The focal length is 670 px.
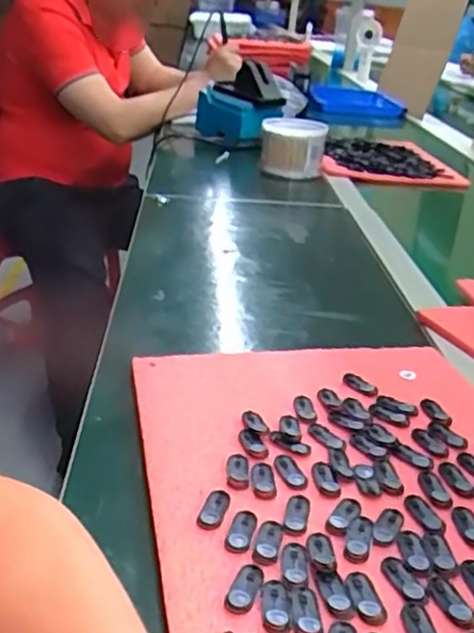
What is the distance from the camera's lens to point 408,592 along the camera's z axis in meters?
0.346

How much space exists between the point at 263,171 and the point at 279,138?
0.203ft

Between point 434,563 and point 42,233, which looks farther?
point 42,233

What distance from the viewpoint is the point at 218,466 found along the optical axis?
0.428m

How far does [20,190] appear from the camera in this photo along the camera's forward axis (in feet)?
5.480

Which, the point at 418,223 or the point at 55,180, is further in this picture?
the point at 55,180

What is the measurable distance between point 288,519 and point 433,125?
5.276ft

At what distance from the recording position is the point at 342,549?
36.7 centimetres

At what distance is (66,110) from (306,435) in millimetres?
1290

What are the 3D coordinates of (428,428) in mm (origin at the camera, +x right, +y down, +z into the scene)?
(137, 80, 483)

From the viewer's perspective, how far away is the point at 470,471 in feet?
1.445

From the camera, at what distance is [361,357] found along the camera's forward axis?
0.575 meters

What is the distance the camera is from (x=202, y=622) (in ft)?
1.045

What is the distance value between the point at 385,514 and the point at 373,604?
7.2 centimetres

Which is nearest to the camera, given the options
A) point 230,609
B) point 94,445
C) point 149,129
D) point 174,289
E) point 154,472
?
point 230,609

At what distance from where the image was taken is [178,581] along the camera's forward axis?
1.120ft

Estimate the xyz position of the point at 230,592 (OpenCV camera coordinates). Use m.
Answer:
(-0.003, 0.139, 0.334)

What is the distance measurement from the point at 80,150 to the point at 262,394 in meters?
1.237

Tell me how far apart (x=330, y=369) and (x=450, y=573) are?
0.214m

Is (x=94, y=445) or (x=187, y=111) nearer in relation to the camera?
(x=94, y=445)

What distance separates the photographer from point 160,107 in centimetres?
152.2

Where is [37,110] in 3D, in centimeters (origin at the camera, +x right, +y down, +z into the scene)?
(-46.4, -48.0, 158.6)

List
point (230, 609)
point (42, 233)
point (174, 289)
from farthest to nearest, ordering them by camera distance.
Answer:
point (42, 233)
point (174, 289)
point (230, 609)
